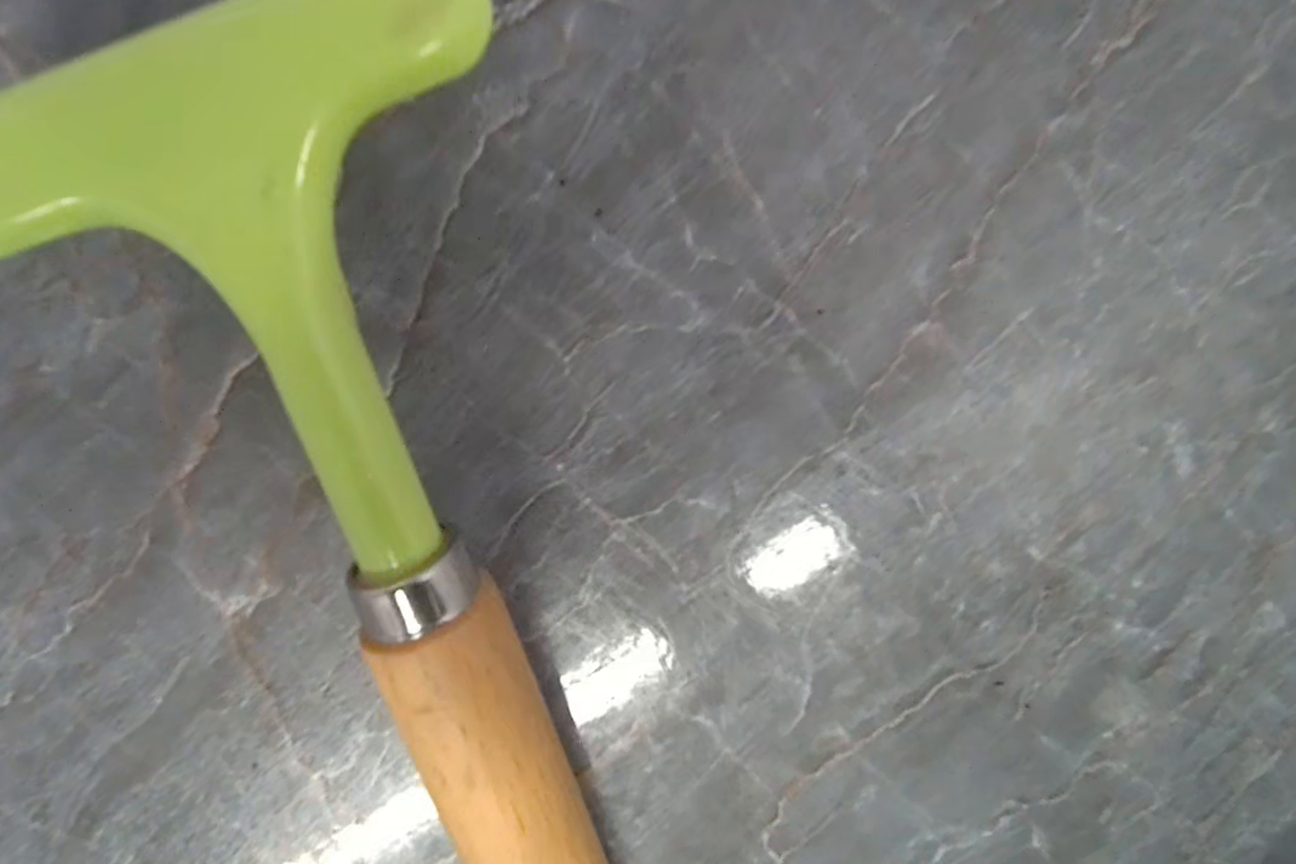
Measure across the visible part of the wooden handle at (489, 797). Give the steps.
Physical size ≈ 2.3 cm
Opposite edges: (440, 821), (569, 760)
Size in the image = √((569 − 440)² + (821 − 760)²) = 143 px
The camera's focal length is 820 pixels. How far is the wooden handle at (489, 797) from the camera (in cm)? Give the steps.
Distance from the camera = focal length × physical size / size in the image = 820 × 2.3 / 143 = 13.2 cm
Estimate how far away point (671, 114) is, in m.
0.134
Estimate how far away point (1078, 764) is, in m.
0.164
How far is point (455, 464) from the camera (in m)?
0.145
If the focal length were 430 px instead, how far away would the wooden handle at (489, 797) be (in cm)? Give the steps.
Distance from the camera = focal length × physical size / size in the image = 430 × 2.3 / 143 = 6.9 cm
